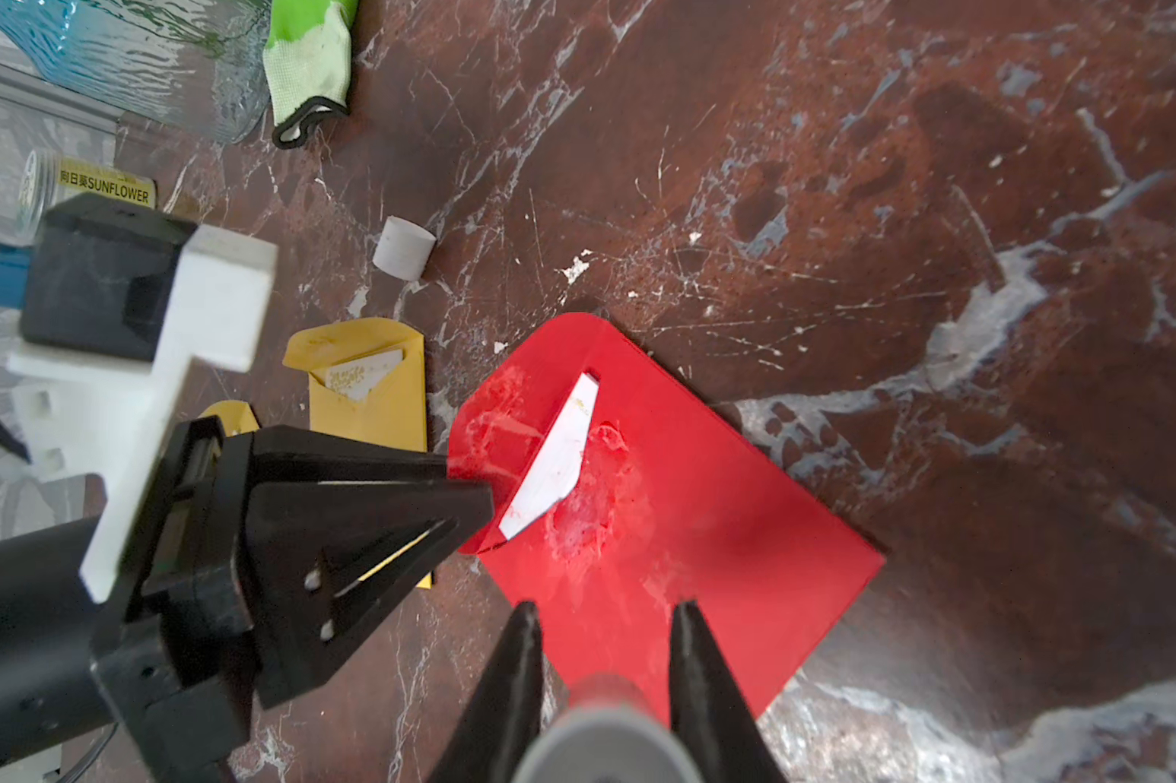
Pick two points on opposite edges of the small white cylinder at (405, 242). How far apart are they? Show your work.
Real size: about 2.6 cm
Edges: (391, 276), (414, 223)
Apparent size = sqrt((414 - 391)^2 + (276 - 223)^2) = 58 px
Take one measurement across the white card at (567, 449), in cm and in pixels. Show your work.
Real size: about 6.0 cm
Edges: (522, 531), (597, 395)
Apparent size = sqrt((597 - 522)^2 + (531 - 395)^2) = 155 px
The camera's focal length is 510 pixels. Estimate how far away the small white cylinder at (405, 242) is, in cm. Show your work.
Distance from the camera = focal length * real size / apparent size = 510 * 2.6 / 58 = 22.9 cm
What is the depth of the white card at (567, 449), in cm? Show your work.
Distance from the camera = focal length * real size / apparent size = 510 * 6.0 / 155 = 19.7 cm
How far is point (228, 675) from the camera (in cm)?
13.9
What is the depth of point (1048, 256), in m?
0.126
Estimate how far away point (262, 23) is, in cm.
39.4
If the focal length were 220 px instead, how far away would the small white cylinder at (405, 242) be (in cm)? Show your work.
Distance from the camera = focal length * real size / apparent size = 220 * 2.6 / 58 = 9.9 cm
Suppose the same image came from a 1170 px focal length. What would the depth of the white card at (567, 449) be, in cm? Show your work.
Distance from the camera = focal length * real size / apparent size = 1170 * 6.0 / 155 = 45.3 cm
